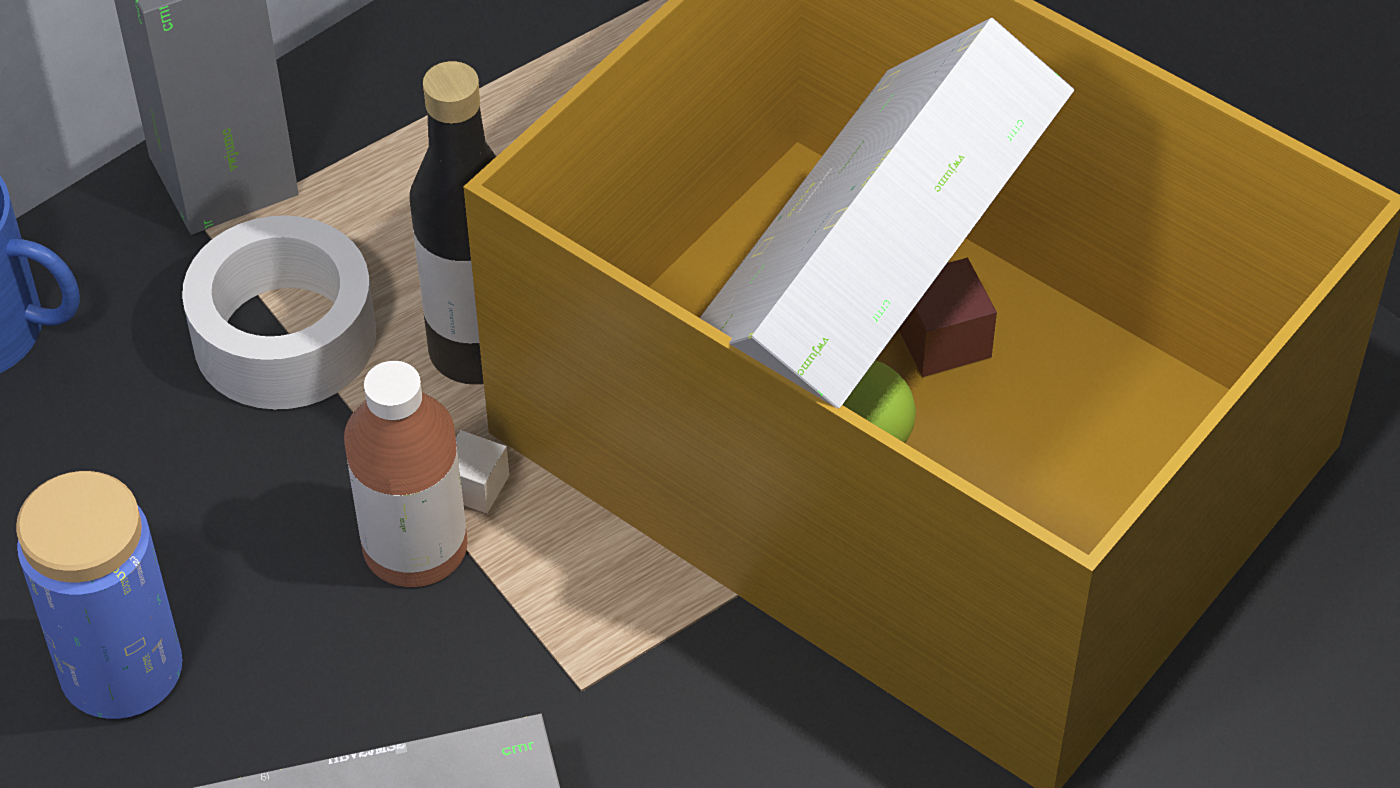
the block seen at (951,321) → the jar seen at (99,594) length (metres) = 0.52
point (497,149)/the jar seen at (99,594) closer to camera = jar seen at (99,594)
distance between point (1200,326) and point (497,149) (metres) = 0.46
